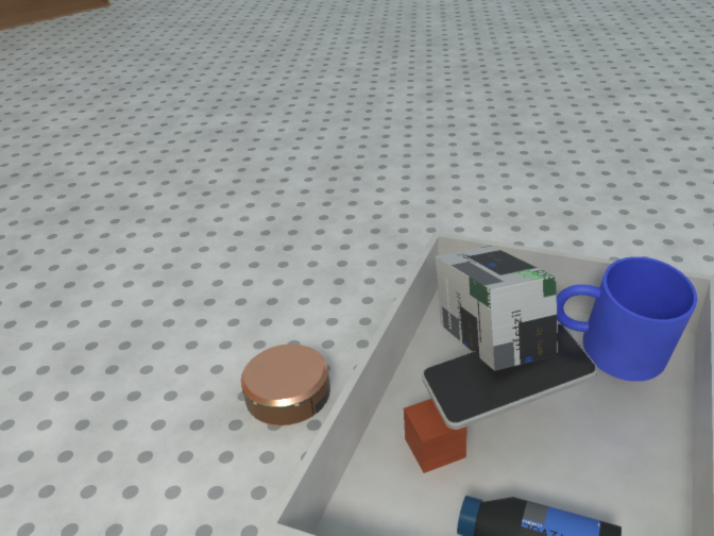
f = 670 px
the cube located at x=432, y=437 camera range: 22.2 in
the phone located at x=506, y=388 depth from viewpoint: 23.0 in
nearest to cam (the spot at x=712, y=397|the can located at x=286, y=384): the spot at x=712, y=397
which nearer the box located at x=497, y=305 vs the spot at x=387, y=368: the box located at x=497, y=305
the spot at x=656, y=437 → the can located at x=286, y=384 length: 13.5 in
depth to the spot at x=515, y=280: 22.9 in
